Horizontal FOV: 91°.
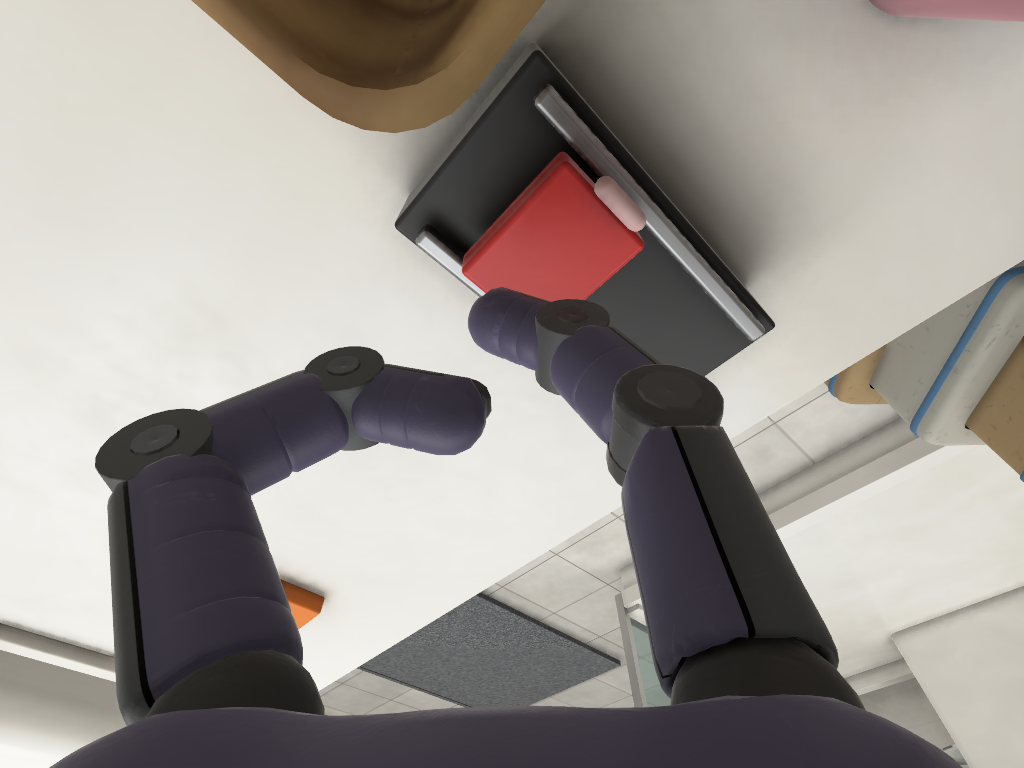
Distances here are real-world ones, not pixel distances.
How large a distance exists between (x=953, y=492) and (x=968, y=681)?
85.8 cm

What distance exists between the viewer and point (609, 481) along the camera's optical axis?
31.4 centimetres

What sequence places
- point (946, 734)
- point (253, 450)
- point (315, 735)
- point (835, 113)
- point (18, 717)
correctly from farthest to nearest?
point (946, 734), point (18, 717), point (835, 113), point (253, 450), point (315, 735)

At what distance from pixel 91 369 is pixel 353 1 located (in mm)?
260

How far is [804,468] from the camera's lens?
1.625 m

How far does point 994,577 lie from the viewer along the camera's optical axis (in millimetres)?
1832

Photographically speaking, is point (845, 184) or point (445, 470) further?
point (445, 470)

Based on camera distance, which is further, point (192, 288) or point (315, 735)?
point (192, 288)

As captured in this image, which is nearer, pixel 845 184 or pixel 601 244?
pixel 601 244

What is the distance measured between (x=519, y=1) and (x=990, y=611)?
106.97 inches

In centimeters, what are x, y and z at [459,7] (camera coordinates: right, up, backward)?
(-0.9, 6.8, -9.1)

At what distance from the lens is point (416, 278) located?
23.1 centimetres

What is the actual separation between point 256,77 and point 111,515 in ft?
0.566

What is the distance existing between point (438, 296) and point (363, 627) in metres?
0.319

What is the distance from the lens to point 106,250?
222 mm

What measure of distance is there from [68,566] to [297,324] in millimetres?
296

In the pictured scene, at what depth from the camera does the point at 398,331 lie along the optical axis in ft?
0.813

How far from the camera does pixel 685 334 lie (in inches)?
8.22

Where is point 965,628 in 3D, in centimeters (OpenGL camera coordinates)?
(172.5, -93.0, -192.0)

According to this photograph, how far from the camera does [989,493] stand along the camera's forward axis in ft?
5.093

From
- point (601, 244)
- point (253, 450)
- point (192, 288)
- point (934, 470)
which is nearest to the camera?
point (253, 450)

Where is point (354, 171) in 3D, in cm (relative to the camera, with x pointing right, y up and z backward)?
(-6.3, 8.5, -20.3)

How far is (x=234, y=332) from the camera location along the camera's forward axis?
0.247 metres
